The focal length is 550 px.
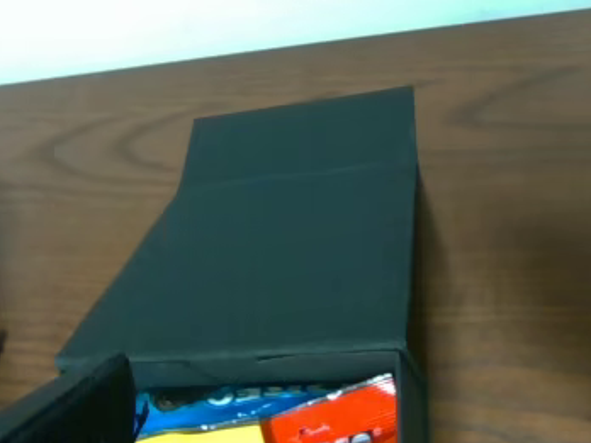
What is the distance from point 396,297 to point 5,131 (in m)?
0.479

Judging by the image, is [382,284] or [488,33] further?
[488,33]

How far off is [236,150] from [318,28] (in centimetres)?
14.9

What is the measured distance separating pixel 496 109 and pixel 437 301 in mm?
165

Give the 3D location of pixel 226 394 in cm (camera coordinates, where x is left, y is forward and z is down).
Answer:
(3.7, 32.9, 9.8)

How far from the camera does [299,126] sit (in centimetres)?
47.0

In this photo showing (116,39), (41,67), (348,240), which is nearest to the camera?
(348,240)

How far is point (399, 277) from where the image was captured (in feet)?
1.017

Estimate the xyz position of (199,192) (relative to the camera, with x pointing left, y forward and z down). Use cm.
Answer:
(7.6, 46.6, -2.4)

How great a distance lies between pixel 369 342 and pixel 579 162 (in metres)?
0.215

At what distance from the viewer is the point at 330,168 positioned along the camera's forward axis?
1.432 ft

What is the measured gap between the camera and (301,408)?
0.304 m

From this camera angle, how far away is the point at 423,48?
47.0cm

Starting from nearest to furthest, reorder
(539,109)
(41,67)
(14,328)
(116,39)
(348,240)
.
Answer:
(348,240) → (539,109) → (14,328) → (116,39) → (41,67)

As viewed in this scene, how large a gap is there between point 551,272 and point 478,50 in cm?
21.1

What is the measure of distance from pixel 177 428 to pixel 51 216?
0.878 ft

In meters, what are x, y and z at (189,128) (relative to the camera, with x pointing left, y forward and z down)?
(0.094, 0.515, -0.085)

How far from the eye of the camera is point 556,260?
0.343 meters

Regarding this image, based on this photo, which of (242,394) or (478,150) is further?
(478,150)

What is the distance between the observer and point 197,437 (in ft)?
1.040

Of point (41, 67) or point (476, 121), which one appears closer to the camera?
point (476, 121)

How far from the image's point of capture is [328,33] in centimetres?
52.2

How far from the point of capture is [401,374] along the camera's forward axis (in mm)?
267
